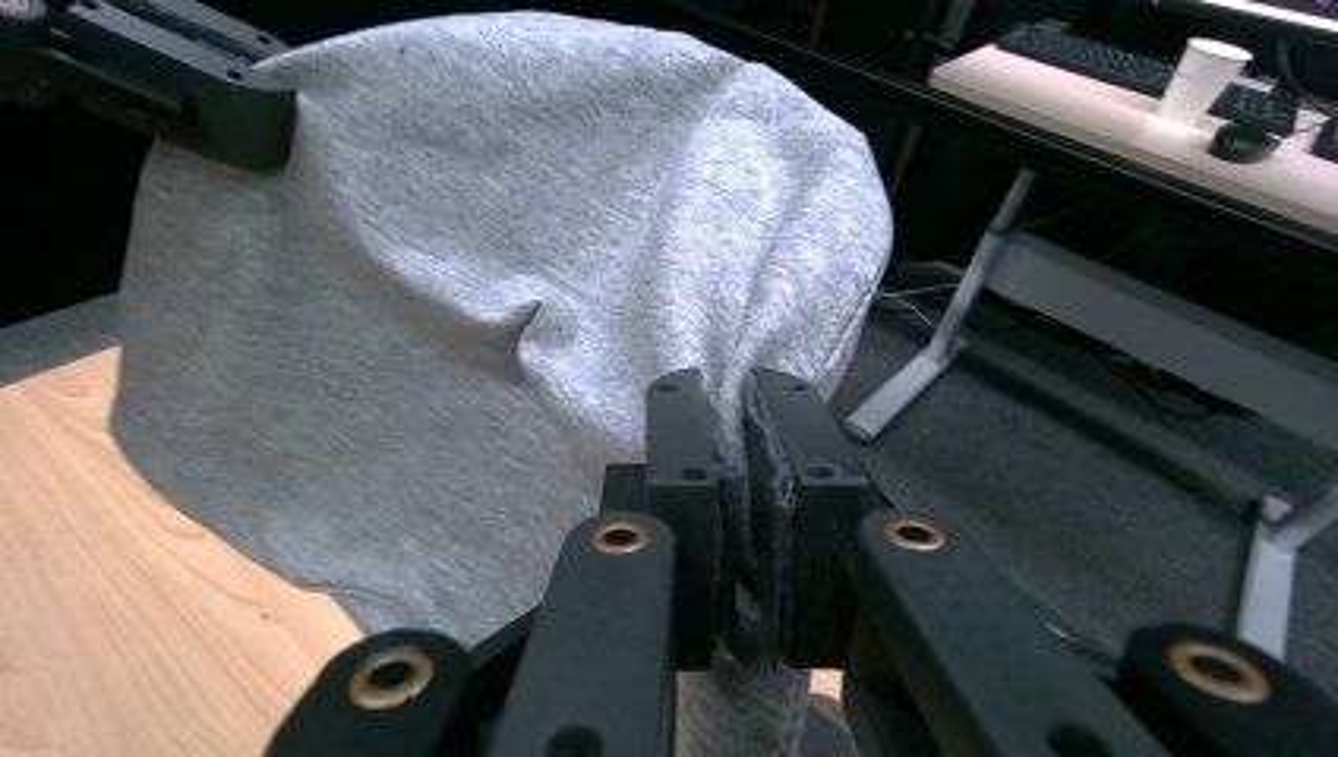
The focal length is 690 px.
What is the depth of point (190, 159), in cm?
17.0
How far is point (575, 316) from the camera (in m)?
0.164
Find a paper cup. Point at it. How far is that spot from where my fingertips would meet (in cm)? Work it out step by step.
Where the fingertips would meet: pixel (721, 418), depth: about 11.2 cm
Paper cup: pixel (1203, 77), depth: about 92.8 cm
Ahead = object depth - fingertip depth = 92.8 - 11.2 = 81.6 cm
Right of the fingertips: about 72.2 cm
Down from the fingertips: about -41.6 cm
Distance = sqrt(ahead^2 + right^2 + down^2) = sqrt(81.6^2 + 72.2^2 + (-41.6)^2) = 116.6 cm
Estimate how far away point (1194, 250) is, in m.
1.578
